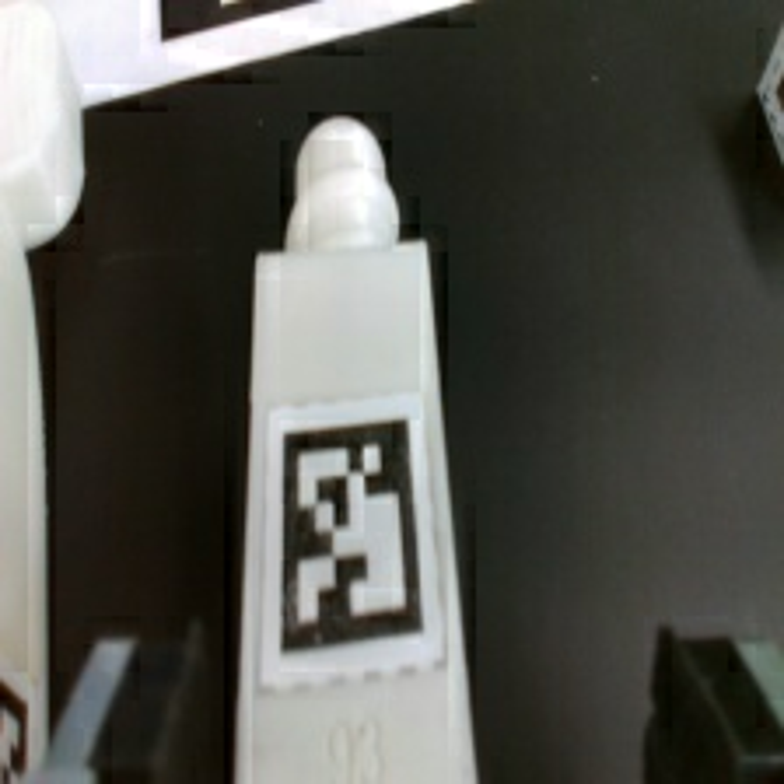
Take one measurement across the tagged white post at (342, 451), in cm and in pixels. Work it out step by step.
Actual size ≈ 2.9 cm
Edges: (253, 451), (442, 451)
Size in the image = 442 - 253 = 189 px
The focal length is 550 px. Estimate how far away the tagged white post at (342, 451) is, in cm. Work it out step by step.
Depth = focal length * actual size / size in the image = 550 * 2.9 / 189 = 8.4 cm
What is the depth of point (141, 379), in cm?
12.4
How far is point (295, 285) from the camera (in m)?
0.093
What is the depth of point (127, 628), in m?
0.106
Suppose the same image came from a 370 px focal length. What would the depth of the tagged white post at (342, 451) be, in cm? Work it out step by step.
Depth = focal length * actual size / size in the image = 370 * 2.9 / 189 = 5.7 cm
